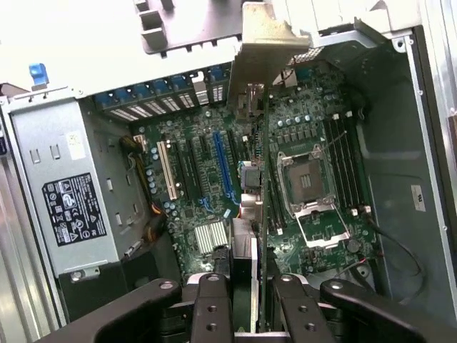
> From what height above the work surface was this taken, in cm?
44.0
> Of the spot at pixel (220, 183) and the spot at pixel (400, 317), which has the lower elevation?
spot at pixel (220, 183)
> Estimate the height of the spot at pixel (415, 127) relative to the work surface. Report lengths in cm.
15.5
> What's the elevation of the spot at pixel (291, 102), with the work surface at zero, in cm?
2.2
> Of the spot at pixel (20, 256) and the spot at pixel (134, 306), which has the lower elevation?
spot at pixel (20, 256)
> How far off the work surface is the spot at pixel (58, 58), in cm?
0.0
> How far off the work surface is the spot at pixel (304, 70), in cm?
3.2
